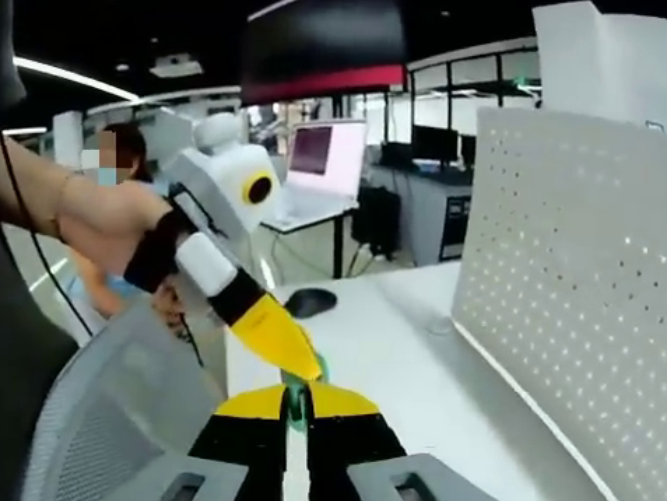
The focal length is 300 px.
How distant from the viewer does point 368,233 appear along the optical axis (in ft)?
9.775

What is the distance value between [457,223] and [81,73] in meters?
5.550

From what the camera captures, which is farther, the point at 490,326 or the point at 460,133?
the point at 460,133

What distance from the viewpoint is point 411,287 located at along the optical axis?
2.091ft

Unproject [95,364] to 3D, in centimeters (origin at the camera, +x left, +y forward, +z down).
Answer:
(19.9, 17.9, 10.1)

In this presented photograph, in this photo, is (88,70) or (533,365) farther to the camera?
(88,70)

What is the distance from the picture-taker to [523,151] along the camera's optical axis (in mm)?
320

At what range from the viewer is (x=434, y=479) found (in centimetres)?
4.9

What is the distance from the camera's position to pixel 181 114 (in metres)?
4.582

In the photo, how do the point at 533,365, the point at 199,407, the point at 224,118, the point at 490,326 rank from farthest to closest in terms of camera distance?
the point at 490,326, the point at 533,365, the point at 199,407, the point at 224,118

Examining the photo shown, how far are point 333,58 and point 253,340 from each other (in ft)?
2.401

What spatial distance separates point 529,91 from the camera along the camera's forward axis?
2684mm

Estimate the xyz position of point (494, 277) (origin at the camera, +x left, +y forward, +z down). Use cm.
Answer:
(-24.8, 40.6, 4.2)

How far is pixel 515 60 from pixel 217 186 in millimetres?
4238

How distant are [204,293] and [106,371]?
0.543ft

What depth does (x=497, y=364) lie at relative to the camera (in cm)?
39.5

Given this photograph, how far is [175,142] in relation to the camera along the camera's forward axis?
457.3 centimetres

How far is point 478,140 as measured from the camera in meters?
0.399

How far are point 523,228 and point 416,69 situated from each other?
18.088 ft

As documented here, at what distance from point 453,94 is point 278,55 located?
4.305 metres

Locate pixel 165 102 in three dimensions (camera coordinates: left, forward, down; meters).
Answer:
(3.114, 4.471, -2.844)

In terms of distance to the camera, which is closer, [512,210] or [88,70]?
[512,210]

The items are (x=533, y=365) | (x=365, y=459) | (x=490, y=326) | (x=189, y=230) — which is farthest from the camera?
(x=490, y=326)
